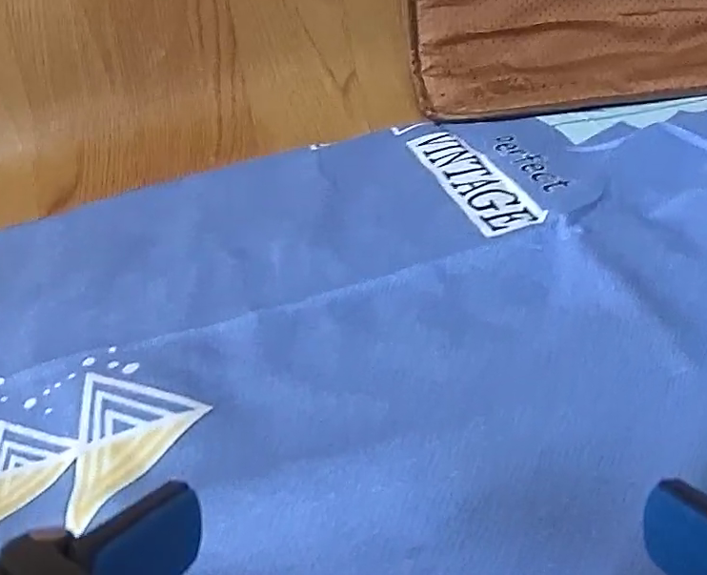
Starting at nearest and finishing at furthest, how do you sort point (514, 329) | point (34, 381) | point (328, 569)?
point (328, 569), point (514, 329), point (34, 381)

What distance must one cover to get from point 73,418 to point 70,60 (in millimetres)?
356

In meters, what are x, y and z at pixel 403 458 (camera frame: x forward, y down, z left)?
(0.220, 0.054, -0.015)

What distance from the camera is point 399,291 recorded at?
30.3cm

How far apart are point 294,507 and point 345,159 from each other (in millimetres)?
299

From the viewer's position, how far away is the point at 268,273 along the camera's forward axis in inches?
13.58

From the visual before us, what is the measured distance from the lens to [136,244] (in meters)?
0.412

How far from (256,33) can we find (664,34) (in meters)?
0.345

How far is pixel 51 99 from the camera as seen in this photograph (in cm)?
52.7

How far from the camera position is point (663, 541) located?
0.119m

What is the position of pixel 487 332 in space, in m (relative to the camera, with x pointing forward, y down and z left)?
(0.266, 0.017, -0.051)

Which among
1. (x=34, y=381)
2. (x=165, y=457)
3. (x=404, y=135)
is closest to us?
(x=165, y=457)

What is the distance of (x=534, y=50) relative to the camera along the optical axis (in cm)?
54.1

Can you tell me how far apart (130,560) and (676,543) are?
0.096 metres

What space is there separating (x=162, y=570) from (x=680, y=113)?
45.1cm

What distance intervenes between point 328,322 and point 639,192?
175mm

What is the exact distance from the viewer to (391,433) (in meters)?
0.230

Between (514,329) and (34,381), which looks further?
(34,381)

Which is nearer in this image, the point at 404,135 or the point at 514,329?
the point at 514,329

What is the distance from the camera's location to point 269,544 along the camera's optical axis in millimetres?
199

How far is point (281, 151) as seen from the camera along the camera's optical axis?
1.771 feet

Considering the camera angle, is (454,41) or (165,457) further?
(454,41)

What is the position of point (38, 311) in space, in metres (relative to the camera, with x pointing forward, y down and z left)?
(0.358, 0.011, 0.171)
